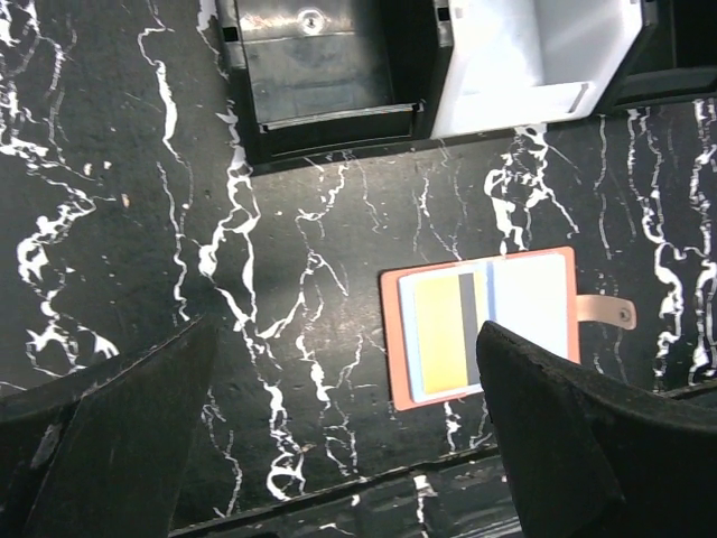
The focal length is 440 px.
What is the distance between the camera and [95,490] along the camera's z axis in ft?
0.262

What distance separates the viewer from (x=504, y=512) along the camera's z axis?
36.5 cm

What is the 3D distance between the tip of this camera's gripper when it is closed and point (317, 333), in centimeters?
16.8

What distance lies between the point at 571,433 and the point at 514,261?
26.8 centimetres

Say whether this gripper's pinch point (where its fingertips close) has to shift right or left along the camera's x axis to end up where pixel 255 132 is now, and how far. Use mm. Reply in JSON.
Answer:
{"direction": "left", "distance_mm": 51}

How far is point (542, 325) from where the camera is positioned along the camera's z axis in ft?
1.126

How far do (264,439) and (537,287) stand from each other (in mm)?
234

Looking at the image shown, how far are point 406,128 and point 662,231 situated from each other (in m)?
0.251

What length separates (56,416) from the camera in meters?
0.069

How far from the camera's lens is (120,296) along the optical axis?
0.934ft

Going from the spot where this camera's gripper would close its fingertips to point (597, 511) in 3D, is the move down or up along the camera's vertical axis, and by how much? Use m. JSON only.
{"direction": "down", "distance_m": 0.023}

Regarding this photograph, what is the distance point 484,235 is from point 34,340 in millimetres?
317

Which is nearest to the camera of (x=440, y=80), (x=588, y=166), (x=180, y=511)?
(x=440, y=80)

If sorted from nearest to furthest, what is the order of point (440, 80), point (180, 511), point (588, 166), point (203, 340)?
point (203, 340)
point (440, 80)
point (180, 511)
point (588, 166)

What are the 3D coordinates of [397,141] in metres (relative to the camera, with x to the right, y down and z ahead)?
(0.030, -0.083, 0.279)

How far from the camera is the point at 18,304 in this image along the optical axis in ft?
0.895

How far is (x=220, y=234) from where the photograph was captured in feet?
0.964

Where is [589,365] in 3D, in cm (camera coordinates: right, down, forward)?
(20.0, 7.8, 36.4)

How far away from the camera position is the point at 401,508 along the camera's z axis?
0.344 m

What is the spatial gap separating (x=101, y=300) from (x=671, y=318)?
0.451 metres

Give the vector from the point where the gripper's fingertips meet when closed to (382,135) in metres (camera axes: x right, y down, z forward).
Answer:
(0.022, -0.106, 0.129)

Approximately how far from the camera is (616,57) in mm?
271

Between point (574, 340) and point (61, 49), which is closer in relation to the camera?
point (61, 49)

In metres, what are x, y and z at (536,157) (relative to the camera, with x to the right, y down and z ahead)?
(0.143, -0.088, 0.336)

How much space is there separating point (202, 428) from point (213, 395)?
2.5 cm

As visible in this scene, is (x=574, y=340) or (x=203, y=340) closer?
(x=203, y=340)

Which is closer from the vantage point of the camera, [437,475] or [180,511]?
[180,511]
